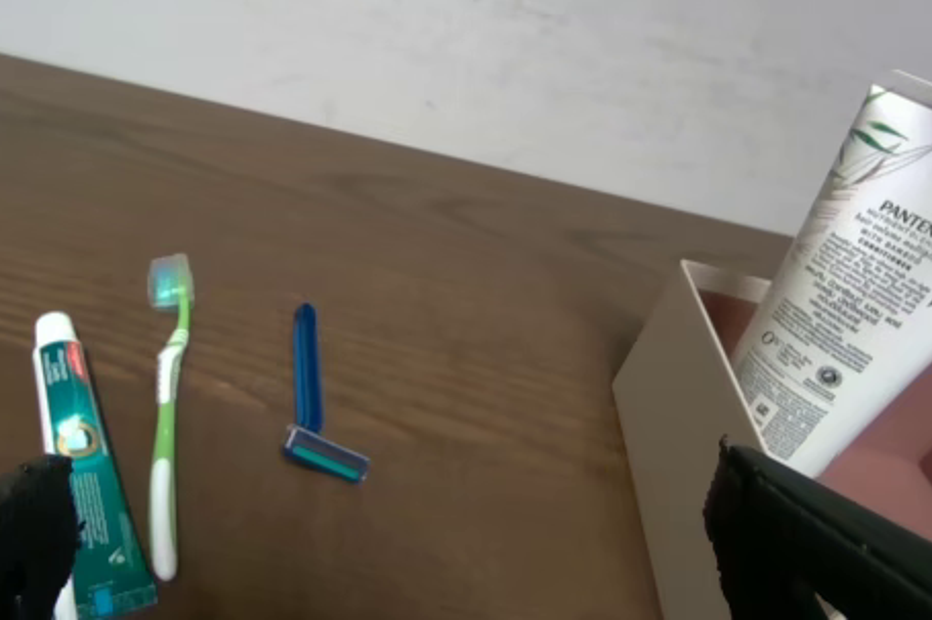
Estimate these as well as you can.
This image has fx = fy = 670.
**Question:** Tell me how far the end effector's fingertips are from the green toothbrush at column 173, row 275. I need it in centimetres. Number only.
**Answer:** 29.9

**Question:** From where the fingers are now, what move reaches the teal Colgate toothpaste tube at column 109, row 590? Give all three directions. I need it in centimetres.
**Answer:** 9.4 left; 13.5 down; 8.4 forward

**Question:** How far do the fingertips need to slide left or right to match up with the blue razor at column 314, row 453, in centimetres?
**Answer:** 2.9 left

**Question:** Along the line the hand is pointing, how far ahead of the fingertips does the Pantene tube at column 910, row 252 lie, in centimetres? Number only.
**Answer:** 13.5

